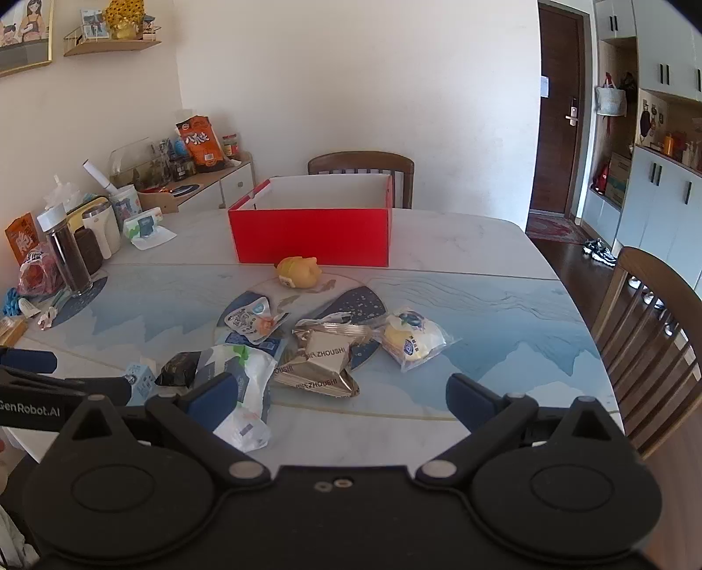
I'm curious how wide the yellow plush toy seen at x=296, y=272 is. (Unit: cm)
4.6cm
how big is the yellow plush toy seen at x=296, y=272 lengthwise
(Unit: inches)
2.7in
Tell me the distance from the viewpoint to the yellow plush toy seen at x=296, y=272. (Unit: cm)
46.7cm
